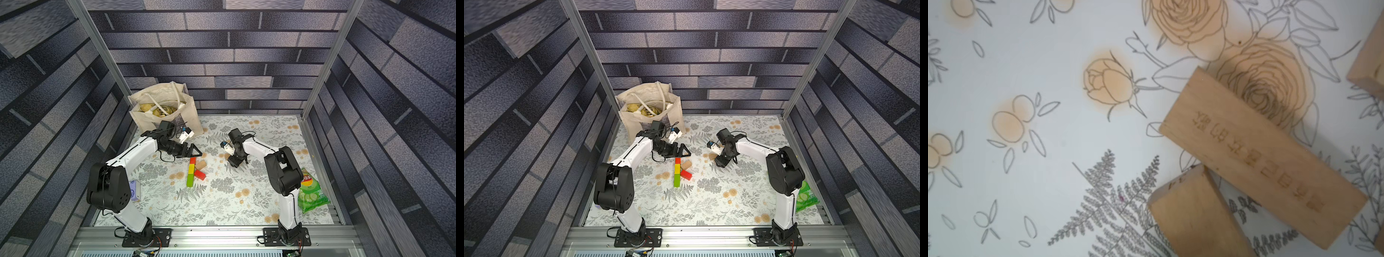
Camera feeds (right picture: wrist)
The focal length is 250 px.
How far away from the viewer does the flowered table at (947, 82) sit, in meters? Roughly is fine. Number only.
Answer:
0.10
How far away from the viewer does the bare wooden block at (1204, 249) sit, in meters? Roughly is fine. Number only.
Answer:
0.10
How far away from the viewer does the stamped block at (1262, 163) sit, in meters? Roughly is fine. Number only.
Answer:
0.09
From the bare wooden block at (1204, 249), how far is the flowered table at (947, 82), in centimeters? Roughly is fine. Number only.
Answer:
12
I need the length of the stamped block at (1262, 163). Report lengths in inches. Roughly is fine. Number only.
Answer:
3
